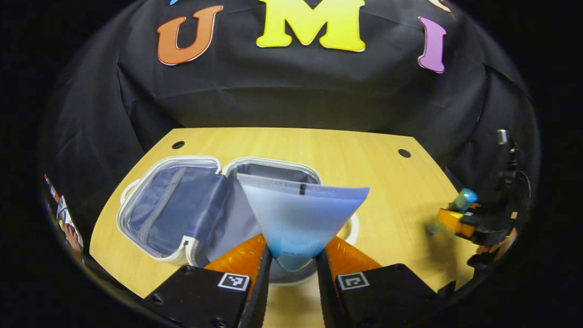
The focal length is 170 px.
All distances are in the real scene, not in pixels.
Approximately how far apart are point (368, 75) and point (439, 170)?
1.488 feet

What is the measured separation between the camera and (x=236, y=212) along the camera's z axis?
302 mm

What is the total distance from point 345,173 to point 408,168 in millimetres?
229

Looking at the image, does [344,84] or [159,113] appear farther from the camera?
[159,113]

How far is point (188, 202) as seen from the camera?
0.905 ft

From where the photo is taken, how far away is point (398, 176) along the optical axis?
1.380 ft

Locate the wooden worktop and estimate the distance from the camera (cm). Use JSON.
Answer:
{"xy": [330, 148], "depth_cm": 52.0}

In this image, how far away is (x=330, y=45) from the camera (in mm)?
375

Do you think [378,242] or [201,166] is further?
[201,166]

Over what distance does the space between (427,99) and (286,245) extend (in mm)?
724

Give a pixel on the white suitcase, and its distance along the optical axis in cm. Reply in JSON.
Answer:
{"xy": [171, 212], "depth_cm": 25.0}

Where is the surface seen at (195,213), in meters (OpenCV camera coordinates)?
(-0.158, 0.092, 0.234)

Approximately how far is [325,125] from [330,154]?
0.159 meters

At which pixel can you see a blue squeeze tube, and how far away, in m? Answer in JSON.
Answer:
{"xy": [301, 217], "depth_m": 0.073}

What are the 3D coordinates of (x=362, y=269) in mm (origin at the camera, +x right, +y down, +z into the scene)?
(42, 73, 76)

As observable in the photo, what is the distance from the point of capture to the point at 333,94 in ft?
1.630

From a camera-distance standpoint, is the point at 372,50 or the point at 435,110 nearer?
the point at 372,50

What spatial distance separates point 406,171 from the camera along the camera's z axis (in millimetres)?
433

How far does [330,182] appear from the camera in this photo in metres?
0.411

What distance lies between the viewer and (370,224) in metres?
0.310
